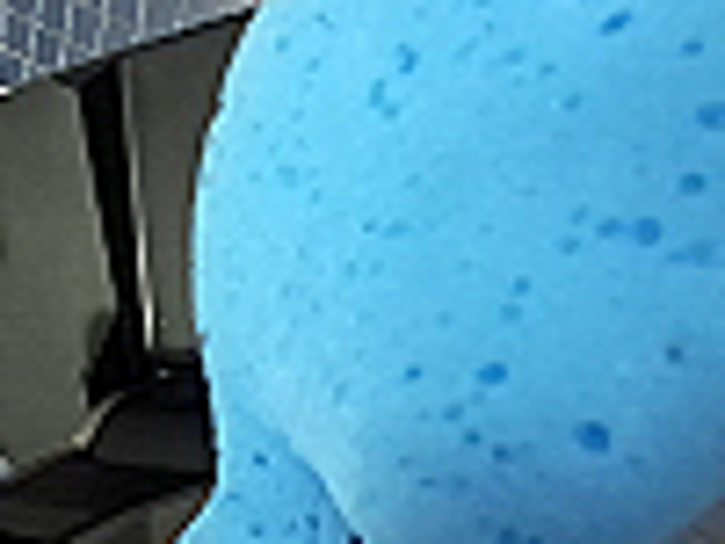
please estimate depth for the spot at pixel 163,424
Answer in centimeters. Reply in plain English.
Along the camera's viewing axis, the spot at pixel 163,424 is 41.8 cm out.
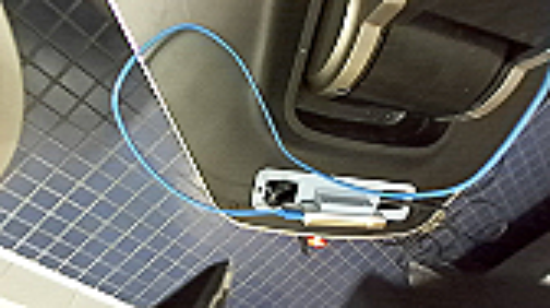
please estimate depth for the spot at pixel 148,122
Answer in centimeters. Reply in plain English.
Along the camera's viewing axis, the spot at pixel 148,122 is 60.6 cm out.
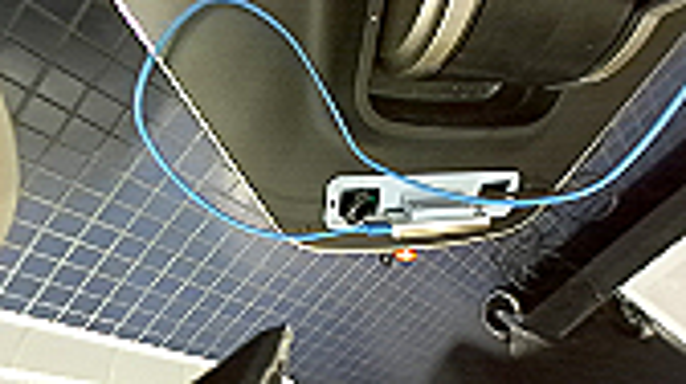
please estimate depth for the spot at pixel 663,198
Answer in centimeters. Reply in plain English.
Along the camera's viewing axis, the spot at pixel 663,198 is 116.8 cm out.
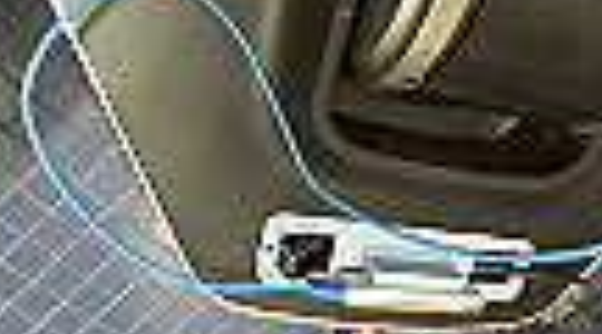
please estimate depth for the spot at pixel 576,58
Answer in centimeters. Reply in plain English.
Along the camera's viewing axis, the spot at pixel 576,58 is 26.1 cm out.
